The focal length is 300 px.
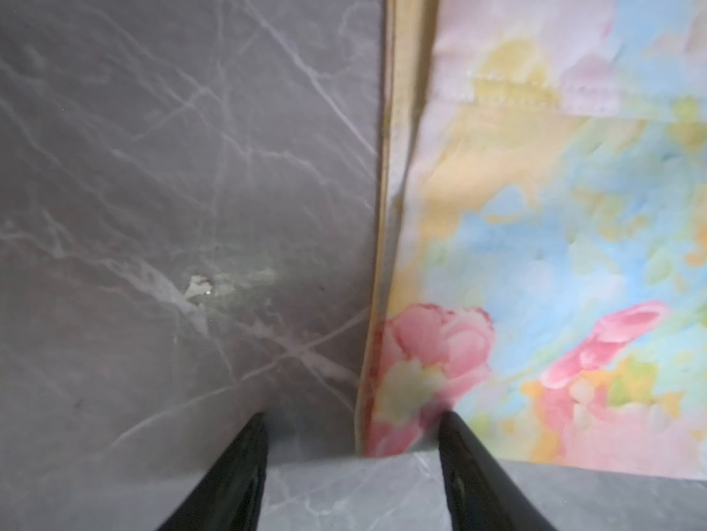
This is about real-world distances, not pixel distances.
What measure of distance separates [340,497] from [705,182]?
0.460 ft

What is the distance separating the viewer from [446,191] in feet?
0.257

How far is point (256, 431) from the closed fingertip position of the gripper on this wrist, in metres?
0.030

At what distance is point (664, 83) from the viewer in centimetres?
7.0

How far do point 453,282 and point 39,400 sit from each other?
12.6cm

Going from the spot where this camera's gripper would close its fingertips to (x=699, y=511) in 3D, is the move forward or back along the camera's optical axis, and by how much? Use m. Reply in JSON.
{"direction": "forward", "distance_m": 0.028}

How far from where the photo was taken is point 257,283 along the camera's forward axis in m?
0.086

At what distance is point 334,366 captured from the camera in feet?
0.310

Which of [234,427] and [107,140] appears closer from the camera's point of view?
[107,140]

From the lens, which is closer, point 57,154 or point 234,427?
point 57,154

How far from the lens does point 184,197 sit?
7.9 cm

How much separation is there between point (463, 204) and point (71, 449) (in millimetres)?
138

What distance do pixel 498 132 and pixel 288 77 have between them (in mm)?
54

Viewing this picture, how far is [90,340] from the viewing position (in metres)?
0.087

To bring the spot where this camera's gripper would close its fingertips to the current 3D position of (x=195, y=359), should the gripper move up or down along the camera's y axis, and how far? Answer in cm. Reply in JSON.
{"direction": "up", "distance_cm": 2.3}

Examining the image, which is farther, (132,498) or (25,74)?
(132,498)

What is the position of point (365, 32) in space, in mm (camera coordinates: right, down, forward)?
(3, -54, 72)

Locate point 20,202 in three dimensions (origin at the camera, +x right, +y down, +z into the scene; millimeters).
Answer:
(-85, -15, 77)

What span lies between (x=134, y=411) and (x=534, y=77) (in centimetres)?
14.1

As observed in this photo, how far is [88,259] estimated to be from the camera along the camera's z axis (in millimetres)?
81

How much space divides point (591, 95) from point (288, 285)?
89mm

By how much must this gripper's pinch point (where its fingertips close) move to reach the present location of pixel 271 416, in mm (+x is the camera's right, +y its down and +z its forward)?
(-27, -4, 2)

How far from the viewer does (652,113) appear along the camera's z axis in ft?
0.234

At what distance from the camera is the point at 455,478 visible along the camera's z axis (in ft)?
0.272

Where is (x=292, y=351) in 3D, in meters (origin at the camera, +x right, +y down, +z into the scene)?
(-0.019, 0.024, 0.092)
